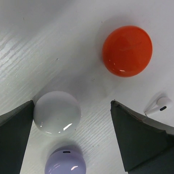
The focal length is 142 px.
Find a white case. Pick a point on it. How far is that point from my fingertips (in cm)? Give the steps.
Where the fingertips would meet: pixel (72, 103), depth ≈ 14.9 cm
White case: pixel (57, 113), depth ≈ 14.4 cm
Forward = object depth - fingertip depth = 14.4 - 14.9 = -0.5 cm
Right of the fingertips ≈ -1.5 cm
Down from the fingertips ≈ 0.9 cm
Distance = √(forward² + right² + down²) = √((-0.5)² + (-1.5)² + 0.9²) = 1.8 cm
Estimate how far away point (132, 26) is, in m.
0.128
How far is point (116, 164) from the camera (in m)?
0.188
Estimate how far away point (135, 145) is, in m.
0.092
